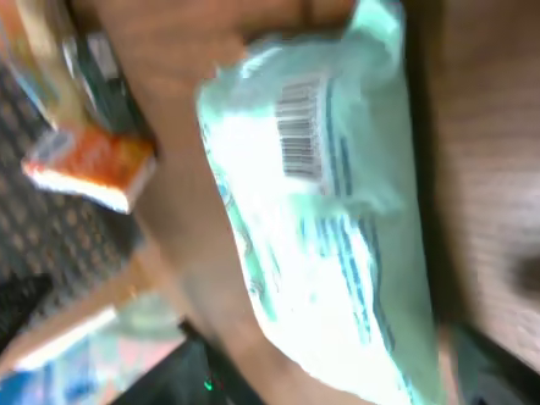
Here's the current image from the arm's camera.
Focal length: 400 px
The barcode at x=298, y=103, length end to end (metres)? 0.023 metres
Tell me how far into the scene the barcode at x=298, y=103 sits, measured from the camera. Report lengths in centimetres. 9.0 centimetres
